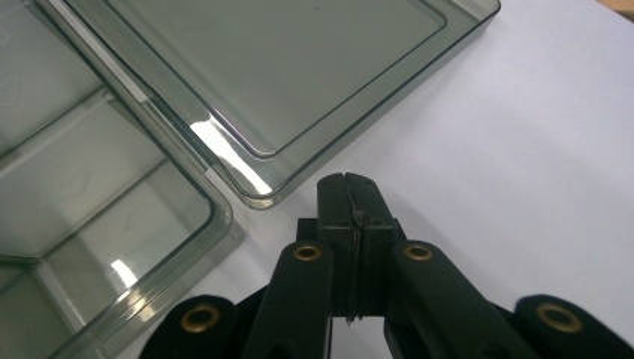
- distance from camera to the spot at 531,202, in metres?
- It's 0.122 metres away.
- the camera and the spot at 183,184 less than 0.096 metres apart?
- no
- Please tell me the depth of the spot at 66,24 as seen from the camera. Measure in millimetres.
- Close to 100 millimetres.
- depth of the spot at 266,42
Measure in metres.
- I'd estimate 0.148 metres.
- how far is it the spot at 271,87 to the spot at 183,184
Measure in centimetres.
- It comes to 5.5 centimetres.
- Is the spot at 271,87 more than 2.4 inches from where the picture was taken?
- yes
